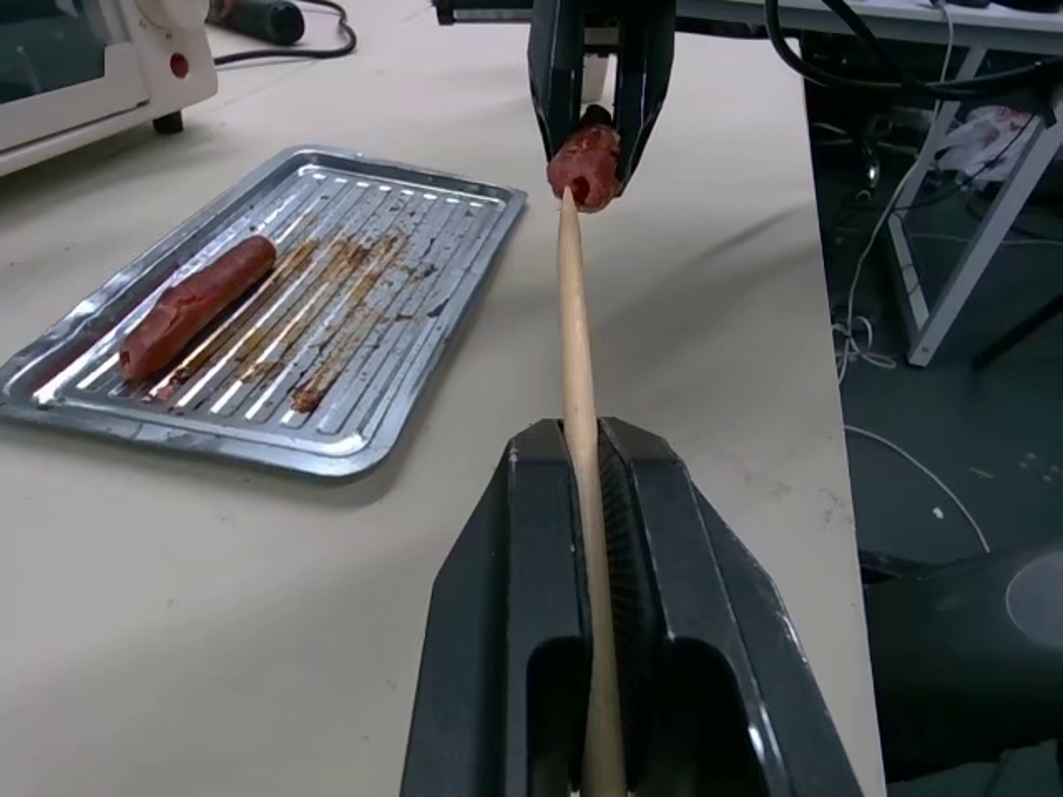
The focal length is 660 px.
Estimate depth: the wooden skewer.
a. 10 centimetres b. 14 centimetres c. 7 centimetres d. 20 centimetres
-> c. 7 centimetres
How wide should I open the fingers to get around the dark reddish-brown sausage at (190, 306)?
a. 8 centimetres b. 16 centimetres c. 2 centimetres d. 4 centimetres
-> c. 2 centimetres
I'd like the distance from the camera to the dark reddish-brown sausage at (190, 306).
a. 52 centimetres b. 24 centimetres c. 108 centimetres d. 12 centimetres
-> b. 24 centimetres
